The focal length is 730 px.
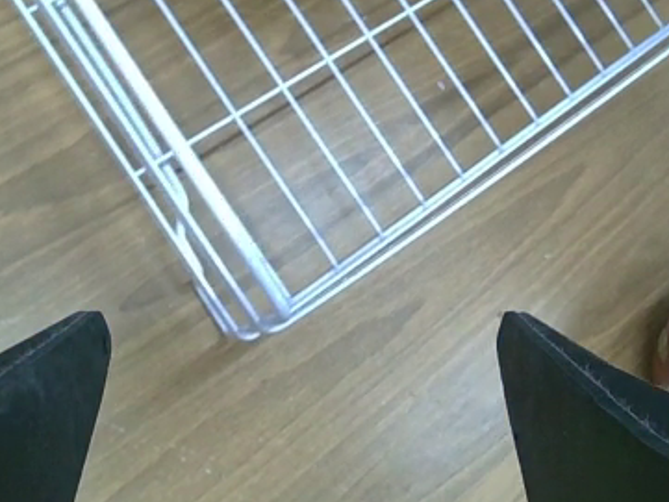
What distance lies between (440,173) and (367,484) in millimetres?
169

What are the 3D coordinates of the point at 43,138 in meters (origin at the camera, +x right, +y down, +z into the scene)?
(-0.140, -0.054, 0.346)

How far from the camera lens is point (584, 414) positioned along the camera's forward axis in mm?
102

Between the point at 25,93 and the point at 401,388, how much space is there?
237 millimetres

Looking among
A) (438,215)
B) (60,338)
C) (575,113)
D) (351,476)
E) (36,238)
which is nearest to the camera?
(60,338)

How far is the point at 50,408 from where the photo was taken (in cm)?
12.0

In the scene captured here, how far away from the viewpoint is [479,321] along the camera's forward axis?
39.4 cm

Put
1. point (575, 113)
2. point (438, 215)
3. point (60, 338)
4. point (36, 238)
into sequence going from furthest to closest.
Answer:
1. point (575, 113)
2. point (438, 215)
3. point (36, 238)
4. point (60, 338)

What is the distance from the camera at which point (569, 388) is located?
0.354 feet

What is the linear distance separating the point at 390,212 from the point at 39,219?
17.6cm

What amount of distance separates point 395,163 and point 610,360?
166 mm

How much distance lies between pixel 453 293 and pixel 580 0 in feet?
0.674

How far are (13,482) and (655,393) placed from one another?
0.092m

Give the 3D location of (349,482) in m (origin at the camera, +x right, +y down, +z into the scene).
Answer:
(0.007, 0.115, 0.362)

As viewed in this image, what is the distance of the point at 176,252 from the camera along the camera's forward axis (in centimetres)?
35.6

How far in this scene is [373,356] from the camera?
14.77 inches

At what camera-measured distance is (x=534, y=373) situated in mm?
126

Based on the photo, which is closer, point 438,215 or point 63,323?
point 63,323

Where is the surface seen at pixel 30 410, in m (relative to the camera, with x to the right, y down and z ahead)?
(-0.047, 0.025, 0.112)

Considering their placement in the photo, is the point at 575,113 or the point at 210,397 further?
the point at 575,113

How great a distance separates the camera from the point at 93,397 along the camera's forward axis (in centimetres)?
14.2

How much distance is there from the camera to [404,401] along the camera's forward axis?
1.235 ft
